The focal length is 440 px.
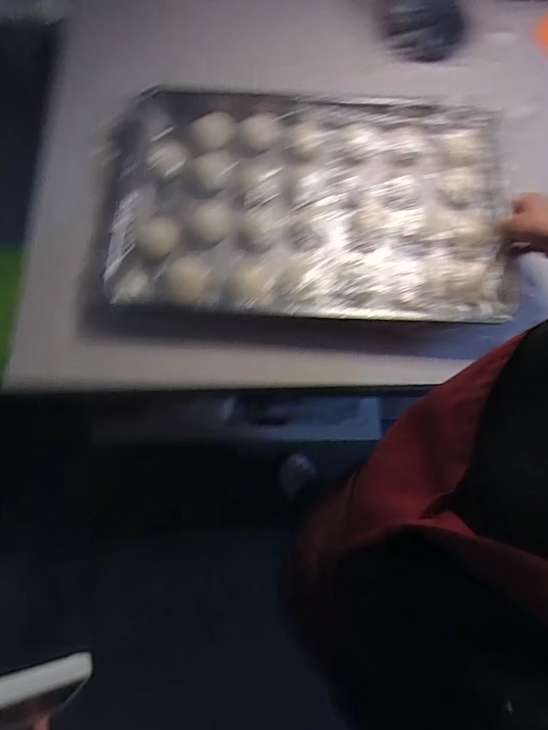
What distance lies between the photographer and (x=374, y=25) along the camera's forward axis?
2.621ft

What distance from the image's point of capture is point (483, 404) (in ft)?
0.773

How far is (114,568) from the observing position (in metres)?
1.245

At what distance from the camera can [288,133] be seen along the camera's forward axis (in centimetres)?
73.9

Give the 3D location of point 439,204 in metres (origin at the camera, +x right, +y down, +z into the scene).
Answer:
(0.261, -0.253, 0.690)

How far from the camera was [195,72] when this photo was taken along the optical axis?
107.7 cm

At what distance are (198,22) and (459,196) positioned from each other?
2.246 feet

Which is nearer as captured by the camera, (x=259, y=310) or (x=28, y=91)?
(x=259, y=310)

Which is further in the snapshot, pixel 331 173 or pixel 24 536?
pixel 24 536

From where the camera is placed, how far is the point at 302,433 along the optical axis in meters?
1.251

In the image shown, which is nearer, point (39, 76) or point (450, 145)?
point (450, 145)

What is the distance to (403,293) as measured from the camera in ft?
2.099

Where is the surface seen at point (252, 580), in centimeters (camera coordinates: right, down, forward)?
(-6.2, 63.2, 127.7)

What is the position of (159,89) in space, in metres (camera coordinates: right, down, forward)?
(-0.190, -0.457, 0.725)

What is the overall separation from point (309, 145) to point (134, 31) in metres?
0.494

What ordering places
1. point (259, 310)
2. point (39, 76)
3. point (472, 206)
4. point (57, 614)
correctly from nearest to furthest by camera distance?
point (259, 310), point (472, 206), point (39, 76), point (57, 614)

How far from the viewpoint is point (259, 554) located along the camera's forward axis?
4.241 feet

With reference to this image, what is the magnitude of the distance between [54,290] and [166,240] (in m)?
0.203

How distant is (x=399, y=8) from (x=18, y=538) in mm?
1491

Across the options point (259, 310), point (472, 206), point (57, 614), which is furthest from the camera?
point (57, 614)

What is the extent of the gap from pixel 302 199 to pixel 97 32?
0.591m

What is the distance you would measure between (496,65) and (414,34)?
15.9 cm

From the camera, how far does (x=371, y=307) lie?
0.628 meters
